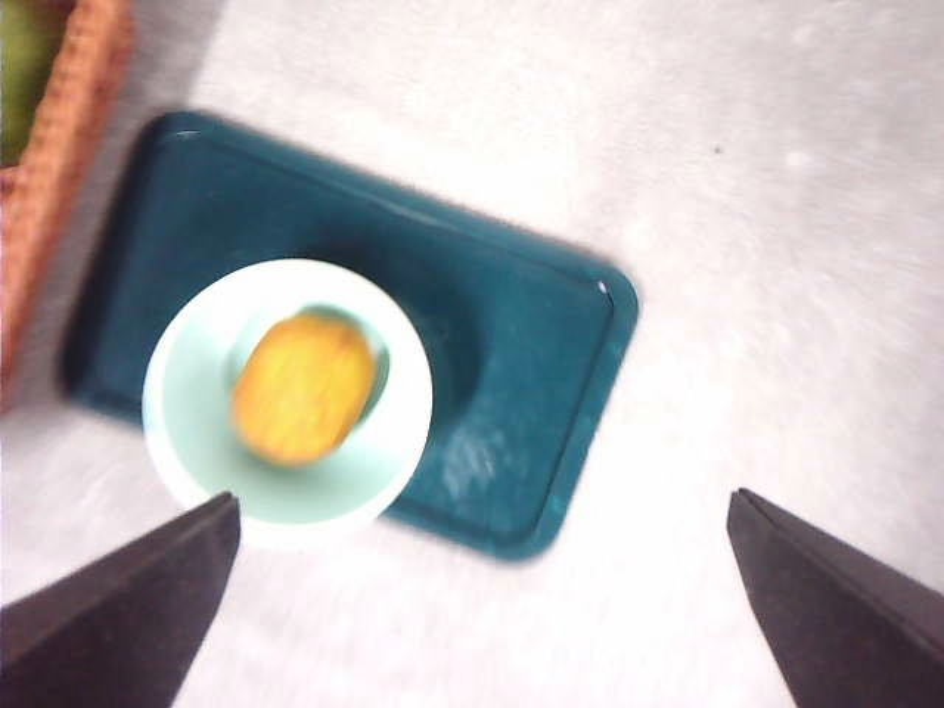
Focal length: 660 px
(1) Do you know how wide the orange-brown fruit is (centimeters)? Tell me briefly.
Solution: Something like 5.7 cm.
(2) Say the depth of the mint-green bowl. Report lengths in centimeters. Tell me briefly.
Solution: 29.8 cm from the camera.
(3) how far apart the dark flat plate at (503,339) and the orange-brown fruit at (303,387)
Report lengths in centimeters. Tell me briefly.
Solution: It comes to 10.3 cm.
